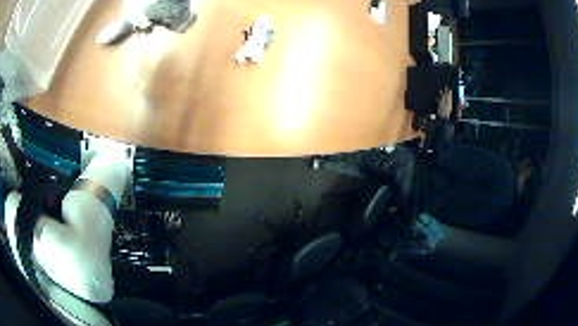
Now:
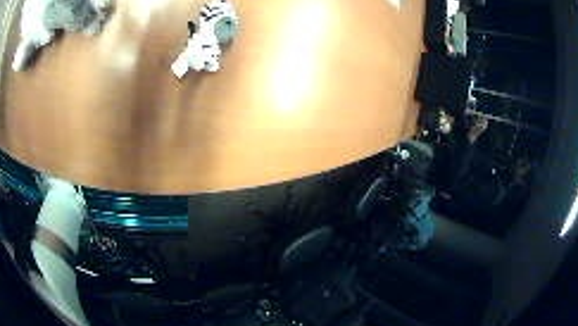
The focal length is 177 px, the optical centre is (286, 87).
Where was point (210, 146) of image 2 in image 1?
[250, 117]
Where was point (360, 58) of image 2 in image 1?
[353, 63]
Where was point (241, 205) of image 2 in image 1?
[249, 215]
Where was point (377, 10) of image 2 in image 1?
[366, 28]
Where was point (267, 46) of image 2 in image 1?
[289, 50]
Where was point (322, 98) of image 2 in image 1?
[326, 91]
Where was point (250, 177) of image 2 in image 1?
[276, 148]
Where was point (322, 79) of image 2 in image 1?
[325, 76]
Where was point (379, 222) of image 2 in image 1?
[385, 232]
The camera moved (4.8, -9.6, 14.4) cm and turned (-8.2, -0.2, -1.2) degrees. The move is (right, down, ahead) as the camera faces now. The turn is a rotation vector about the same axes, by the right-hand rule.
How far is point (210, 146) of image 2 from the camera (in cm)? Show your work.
In image 1: (250, 117)
Lens distortion: too large to triangulate
Estimated depth ≈ 29.5 cm
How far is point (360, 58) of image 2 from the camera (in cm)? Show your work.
In image 1: (353, 63)
Lens distortion: small
Corrected for the turn = (353, 63) rotated by (8.2, 0.2, 1.2) degrees = (356, 38)
Shift in y = 38 − 58 = -20 px
Pixels from centre = 38 − 87 = -49 px
Depth = (focal length × move down − pixels from centre × move ahead) ÷ shift = (177 × (-9.6) − (-49) × 14.4) ÷ (-20) = (-1699.2 − (-705.6)) ÷ (-20) = -993.6 ÷ (-20) = 49.7 cm
